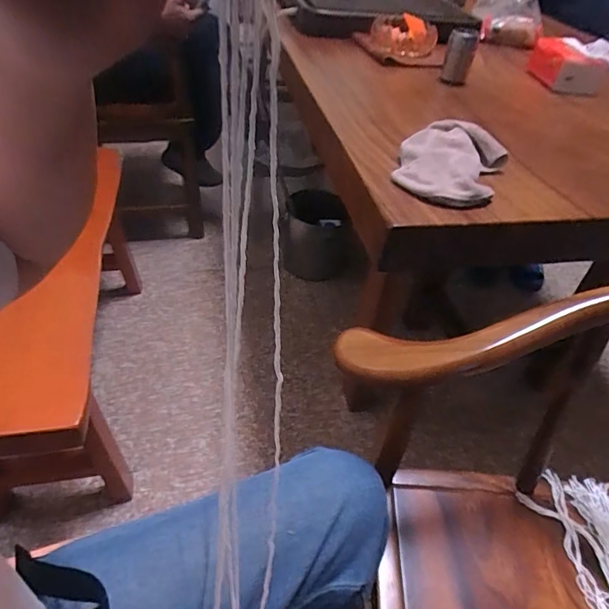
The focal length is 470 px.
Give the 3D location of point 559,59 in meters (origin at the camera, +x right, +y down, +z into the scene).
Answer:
(0.472, -0.454, 0.870)

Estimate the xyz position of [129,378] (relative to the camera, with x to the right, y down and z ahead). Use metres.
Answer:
(-0.498, 0.210, 1.338)

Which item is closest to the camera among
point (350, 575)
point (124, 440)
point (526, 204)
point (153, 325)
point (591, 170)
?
point (350, 575)

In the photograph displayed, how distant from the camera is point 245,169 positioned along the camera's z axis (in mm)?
133

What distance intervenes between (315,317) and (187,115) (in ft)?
3.122

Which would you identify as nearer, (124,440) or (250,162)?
(250,162)

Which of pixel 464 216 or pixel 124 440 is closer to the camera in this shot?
pixel 464 216

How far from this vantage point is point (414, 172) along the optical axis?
22.50 inches

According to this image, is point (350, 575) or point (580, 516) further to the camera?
point (580, 516)

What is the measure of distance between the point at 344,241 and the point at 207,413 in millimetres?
760

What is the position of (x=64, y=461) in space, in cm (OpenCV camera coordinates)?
(-47.7, 31.2, 93.4)

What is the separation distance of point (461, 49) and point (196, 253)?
4.357 feet

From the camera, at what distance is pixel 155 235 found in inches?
82.76

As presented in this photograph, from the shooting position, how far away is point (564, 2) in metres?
1.231

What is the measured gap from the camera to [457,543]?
59.5 centimetres

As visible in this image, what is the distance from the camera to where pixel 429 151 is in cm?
58.9

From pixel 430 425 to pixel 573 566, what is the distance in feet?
2.294

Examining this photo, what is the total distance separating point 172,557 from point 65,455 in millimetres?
607

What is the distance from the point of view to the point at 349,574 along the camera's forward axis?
46.6 cm

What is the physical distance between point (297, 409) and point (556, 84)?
0.933 meters

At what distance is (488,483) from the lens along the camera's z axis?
646mm

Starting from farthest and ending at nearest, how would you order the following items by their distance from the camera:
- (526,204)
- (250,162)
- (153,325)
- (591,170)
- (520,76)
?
(153,325)
(520,76)
(591,170)
(526,204)
(250,162)

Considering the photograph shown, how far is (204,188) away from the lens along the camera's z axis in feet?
7.556
